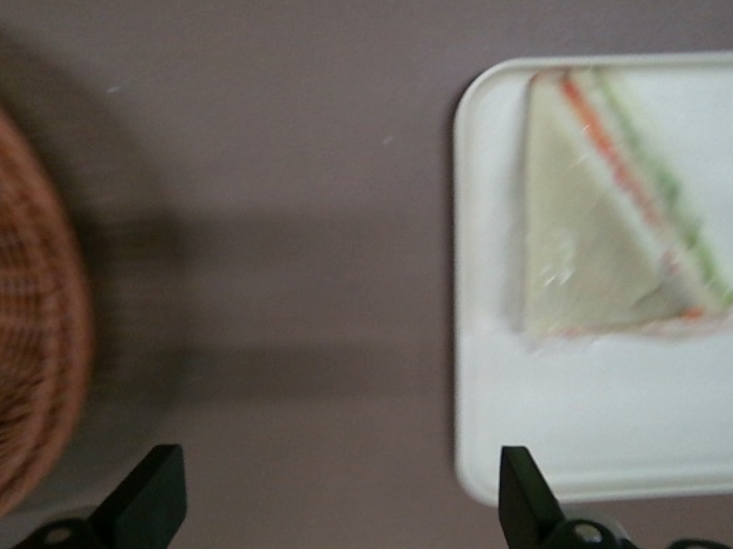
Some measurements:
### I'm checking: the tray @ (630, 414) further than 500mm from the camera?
No

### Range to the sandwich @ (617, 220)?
About 304mm

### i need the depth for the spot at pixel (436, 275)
About 314mm

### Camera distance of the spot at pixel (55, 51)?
About 284mm

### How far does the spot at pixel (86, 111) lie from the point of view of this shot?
About 290mm

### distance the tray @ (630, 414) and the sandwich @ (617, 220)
About 126mm

